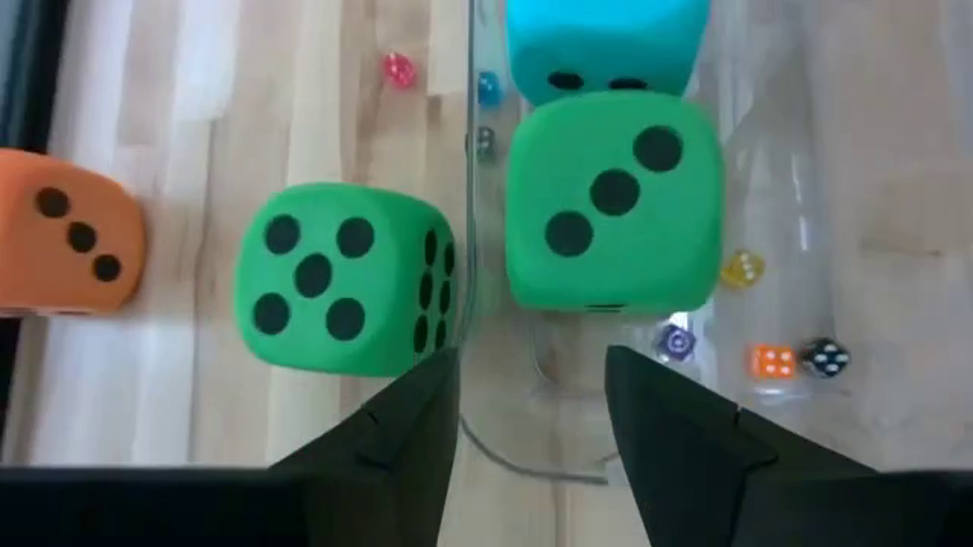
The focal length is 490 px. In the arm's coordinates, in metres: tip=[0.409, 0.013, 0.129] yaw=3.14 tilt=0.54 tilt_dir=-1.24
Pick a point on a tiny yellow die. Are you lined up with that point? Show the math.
Tiny yellow die: at (741, 272)
Spot straight below the gripper: (567, 359)
Offset right in the picture ≈ 0.082 m
Offset up in the picture ≈ 0.040 m
Picture right, in the arm's axes = (cos(yaw), sin(yaw)) = (cos(3.14), sin(3.14)) = (-1.000, 0.002)
Picture up, in the arm's axes = (-sin(yaw), cos(yaw)) = (-0.002, -1.000)
Move = offset right × picture right + offset up × picture up = 0.082 × (-1.000, 0.002) + 0.040 × (-0.002, -1.000) = (-0.082, -0.040) m
New position = tip + move = (0.409, 0.013) + (-0.082, -0.040) = (0.327, -0.027) m
Distance to move = √((-0.082)² + (-0.040)²) = 0.091 m
Lined up (within 0.02 m)? 0.091 ≥ 0.02, so no
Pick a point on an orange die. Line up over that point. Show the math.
Orange die: at (771, 357)
Spot straight below the gripper: (567, 359)
Offset right in the picture ≈ 0.095 m
Offset up in the picture ≈ 0.000 m
Picture right, in the arm's axes = (cos(yaw), sin(yaw)) = (cos(3.14), sin(3.14)) = (-1.000, 0.002)
Picture up, in the arm's axes = (-sin(yaw), cos(yaw)) = (-0.002, -1.000)
Move = offset right × picture right + offset up × picture up = 0.095 × (-1.000, 0.002) + 0.000 × (-0.002, -1.000) = (-0.095, 0.000) m
New position = tip + move = (0.409, 0.013) + (-0.095, 0.000) = (0.314, 0.013) m
Distance to move = √((-0.095)² + 0.000²) = 0.095 m
Already lined up (within 0.02 m)? 0.095 ≥ 0.02, so no
